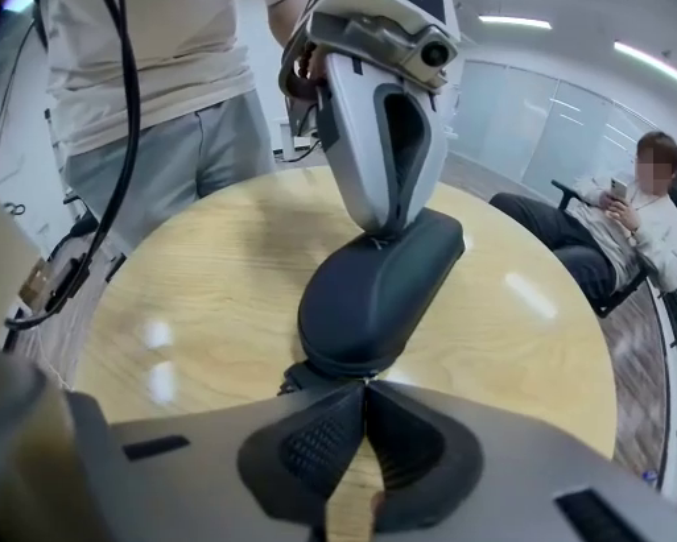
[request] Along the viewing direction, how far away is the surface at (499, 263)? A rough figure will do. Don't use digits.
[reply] seven inches
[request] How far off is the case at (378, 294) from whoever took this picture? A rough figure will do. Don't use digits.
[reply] four inches
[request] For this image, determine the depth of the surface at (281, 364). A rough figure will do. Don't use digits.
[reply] five inches
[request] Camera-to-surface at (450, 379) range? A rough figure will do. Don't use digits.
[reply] four inches
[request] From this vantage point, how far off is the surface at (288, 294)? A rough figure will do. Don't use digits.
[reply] six inches
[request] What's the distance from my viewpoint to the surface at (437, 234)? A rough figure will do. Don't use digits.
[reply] five inches
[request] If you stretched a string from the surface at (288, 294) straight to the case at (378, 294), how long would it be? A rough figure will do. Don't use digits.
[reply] four inches
